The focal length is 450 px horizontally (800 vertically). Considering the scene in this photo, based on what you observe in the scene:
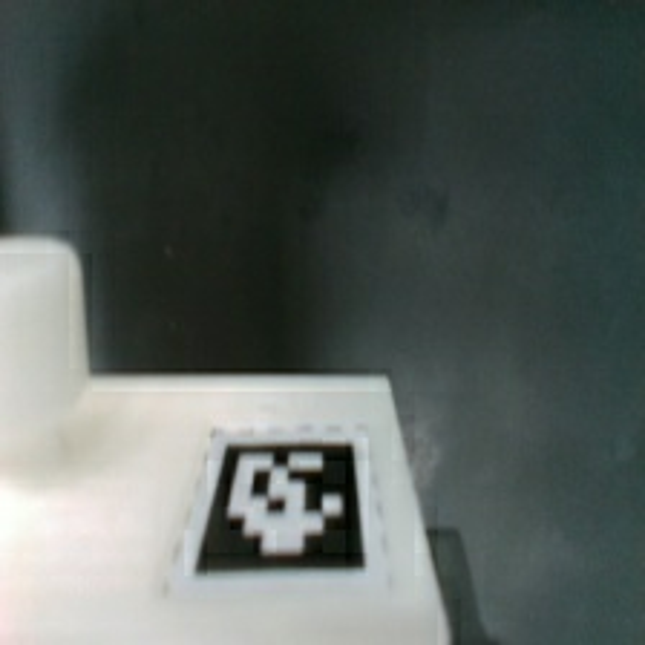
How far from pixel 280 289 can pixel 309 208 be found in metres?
0.016

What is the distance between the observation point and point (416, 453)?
0.141 meters

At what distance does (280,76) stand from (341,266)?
3.3 cm

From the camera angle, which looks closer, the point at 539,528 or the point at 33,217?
the point at 33,217

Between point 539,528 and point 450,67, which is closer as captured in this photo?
point 450,67

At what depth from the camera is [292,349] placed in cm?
13.3

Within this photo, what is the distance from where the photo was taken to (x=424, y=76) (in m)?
0.119

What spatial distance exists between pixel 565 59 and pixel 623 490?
3.15 inches

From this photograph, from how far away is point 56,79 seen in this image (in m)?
0.118

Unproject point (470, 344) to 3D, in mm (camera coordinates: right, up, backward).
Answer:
(42, -4, -134)

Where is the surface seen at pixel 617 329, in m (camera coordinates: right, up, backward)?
(0.085, -0.002, -0.134)

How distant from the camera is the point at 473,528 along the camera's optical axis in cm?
14.6

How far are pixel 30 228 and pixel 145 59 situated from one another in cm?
4.3

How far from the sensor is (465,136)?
122 mm

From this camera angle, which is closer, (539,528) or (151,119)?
(151,119)

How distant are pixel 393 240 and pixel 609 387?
71 mm

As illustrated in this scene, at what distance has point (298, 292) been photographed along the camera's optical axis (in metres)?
0.130

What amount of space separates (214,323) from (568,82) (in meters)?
0.103

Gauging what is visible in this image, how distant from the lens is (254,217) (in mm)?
126

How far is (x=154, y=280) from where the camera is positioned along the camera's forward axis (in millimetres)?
128

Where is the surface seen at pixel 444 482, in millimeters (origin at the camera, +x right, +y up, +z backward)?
(37, -29, -143)
